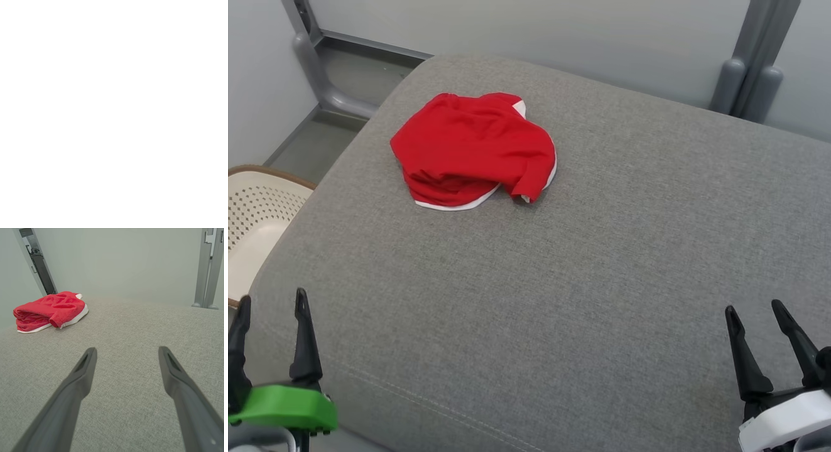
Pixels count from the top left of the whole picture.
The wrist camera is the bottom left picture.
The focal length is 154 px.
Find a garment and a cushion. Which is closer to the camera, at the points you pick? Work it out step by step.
Garment: pixel (50, 310), depth ≈ 36.7 cm
Cushion: pixel (141, 330), depth ≈ 30.4 cm
Comparison: 30.4 < 36.7
Closer: cushion
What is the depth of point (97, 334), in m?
0.318
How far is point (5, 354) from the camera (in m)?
0.331
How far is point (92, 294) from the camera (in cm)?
98.2
